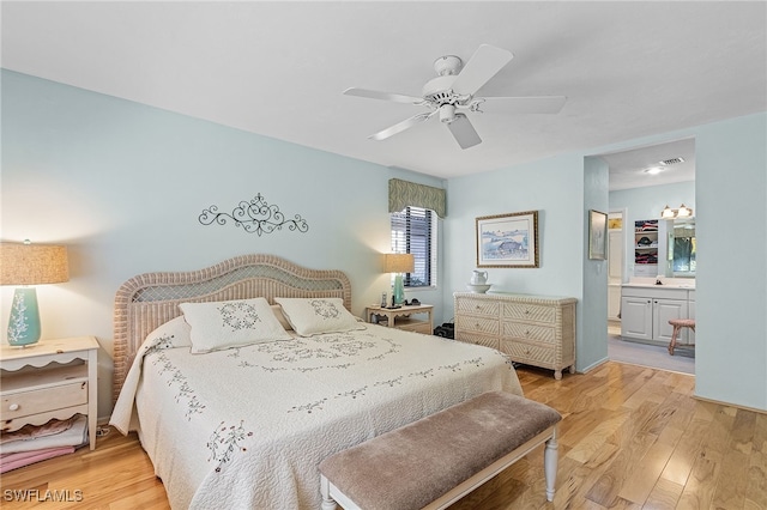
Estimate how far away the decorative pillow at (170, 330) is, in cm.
256.6
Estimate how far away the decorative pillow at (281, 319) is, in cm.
316.9
